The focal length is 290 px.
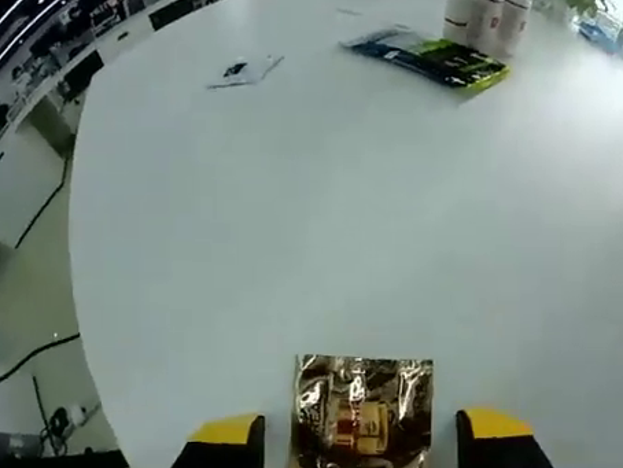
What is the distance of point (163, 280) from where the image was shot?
0.519 ft

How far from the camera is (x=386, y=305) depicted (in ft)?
0.427

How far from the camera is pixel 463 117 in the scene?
0.192 m

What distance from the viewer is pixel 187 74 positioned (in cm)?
30.7

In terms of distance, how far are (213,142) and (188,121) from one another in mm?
57

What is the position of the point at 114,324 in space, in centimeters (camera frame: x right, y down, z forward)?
(-13.0, 5.0, 15.0)

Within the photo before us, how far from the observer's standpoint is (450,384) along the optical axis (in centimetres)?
10.6

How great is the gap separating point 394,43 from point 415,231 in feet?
0.812

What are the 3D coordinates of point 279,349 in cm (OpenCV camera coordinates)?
(-1.6, 5.3, 12.8)

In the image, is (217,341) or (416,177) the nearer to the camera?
(217,341)

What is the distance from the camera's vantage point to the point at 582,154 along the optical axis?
0.165 metres

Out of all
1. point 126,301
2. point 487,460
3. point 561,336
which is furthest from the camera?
point 126,301

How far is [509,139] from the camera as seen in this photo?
0.177 m

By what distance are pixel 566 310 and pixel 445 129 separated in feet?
0.480

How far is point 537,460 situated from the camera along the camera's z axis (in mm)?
44

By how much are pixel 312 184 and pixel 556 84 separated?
0.339 meters

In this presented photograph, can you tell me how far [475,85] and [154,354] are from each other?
31.9 centimetres

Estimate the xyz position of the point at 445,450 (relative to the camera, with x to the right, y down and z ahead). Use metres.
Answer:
(0.056, 0.094, 0.091)

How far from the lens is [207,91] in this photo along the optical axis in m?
0.265

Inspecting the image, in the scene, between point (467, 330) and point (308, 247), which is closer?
point (467, 330)

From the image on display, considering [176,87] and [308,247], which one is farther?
[176,87]

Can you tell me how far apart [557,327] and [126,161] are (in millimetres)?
355

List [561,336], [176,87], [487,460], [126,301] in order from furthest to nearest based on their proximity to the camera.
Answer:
[176,87] → [126,301] → [561,336] → [487,460]
